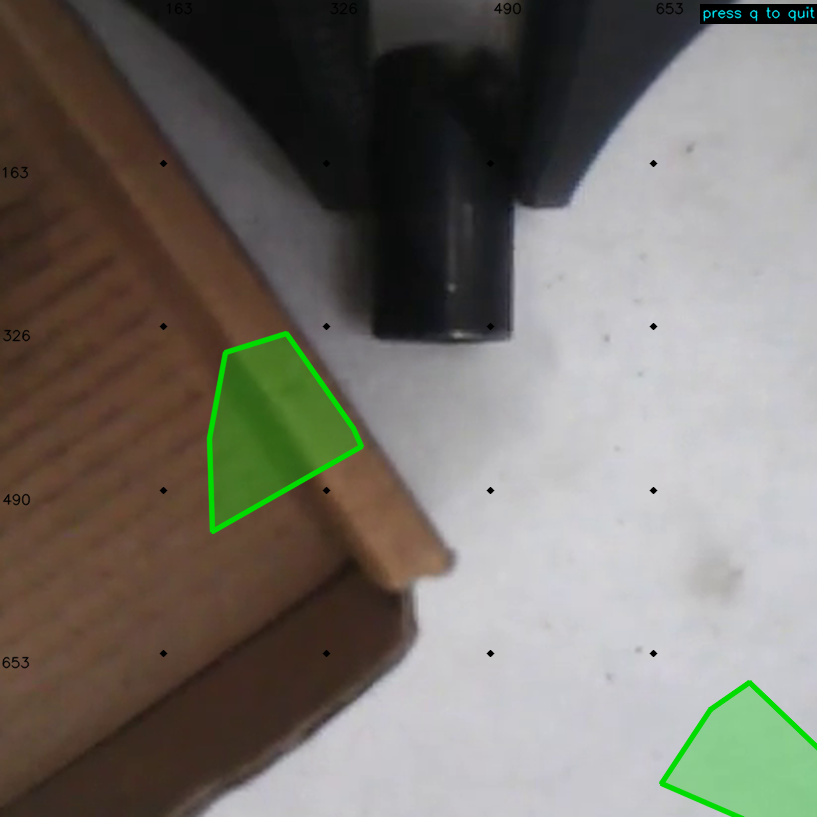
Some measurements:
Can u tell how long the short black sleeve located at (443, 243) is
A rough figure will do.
3 centimeters
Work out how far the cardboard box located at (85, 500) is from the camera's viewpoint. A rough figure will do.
12 centimeters
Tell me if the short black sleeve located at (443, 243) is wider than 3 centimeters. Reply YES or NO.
NO
